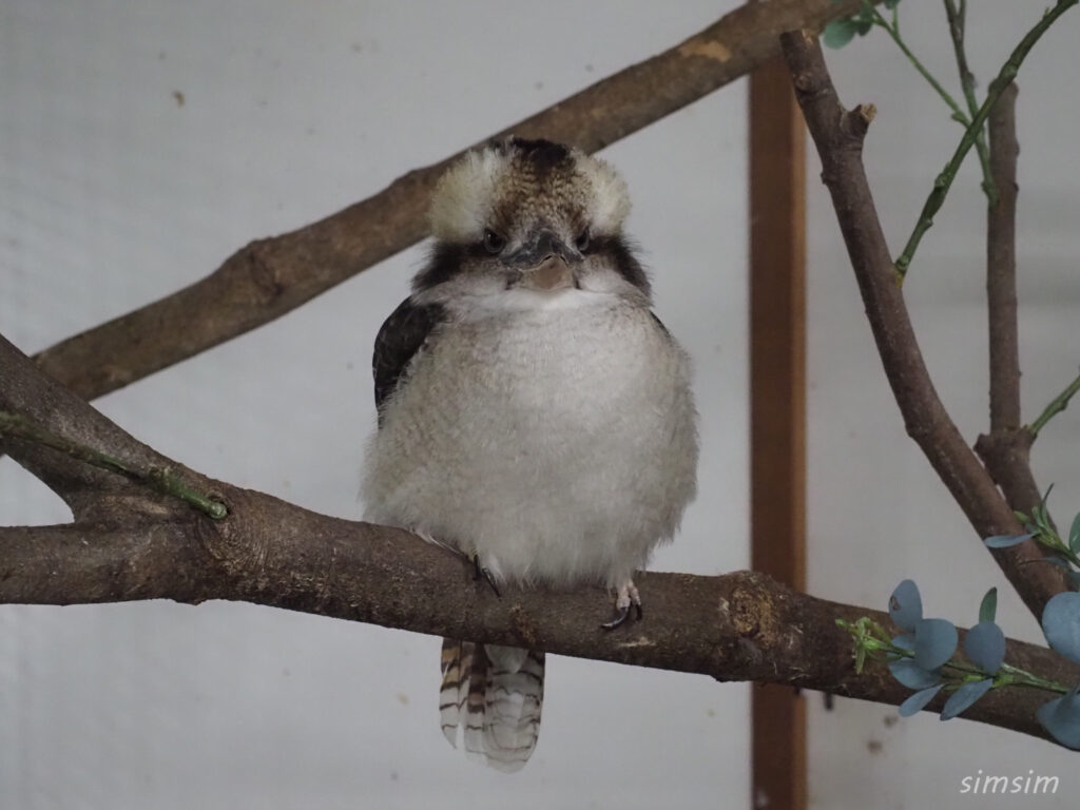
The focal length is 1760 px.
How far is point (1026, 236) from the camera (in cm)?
143.2
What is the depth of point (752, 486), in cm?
167.3
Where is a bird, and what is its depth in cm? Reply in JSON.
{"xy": [529, 409], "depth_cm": 108.1}
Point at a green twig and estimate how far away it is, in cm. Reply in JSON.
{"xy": [965, 672], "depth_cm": 87.6}
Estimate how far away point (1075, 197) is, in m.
1.397
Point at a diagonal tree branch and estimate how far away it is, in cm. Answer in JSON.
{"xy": [898, 321], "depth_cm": 115.8}
